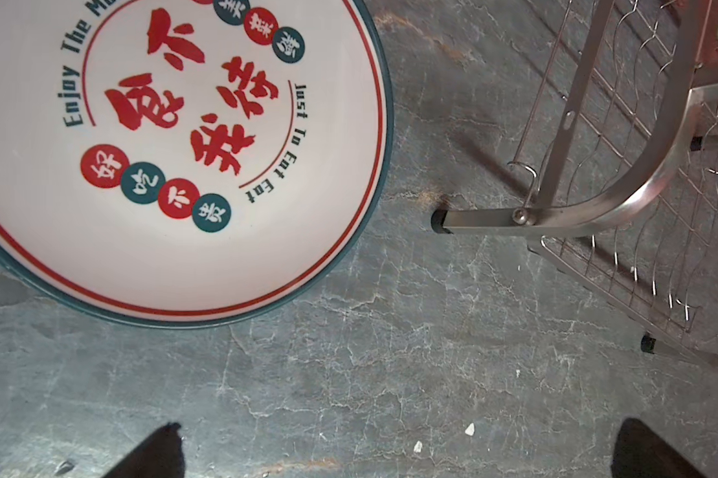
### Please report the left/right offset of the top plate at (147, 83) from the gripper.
It's 11.8 cm to the left.

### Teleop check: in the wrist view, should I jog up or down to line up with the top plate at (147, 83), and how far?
Should be 4.0 cm up.

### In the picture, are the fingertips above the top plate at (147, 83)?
No.

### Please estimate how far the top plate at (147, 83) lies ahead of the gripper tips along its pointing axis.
14.3 cm forward.

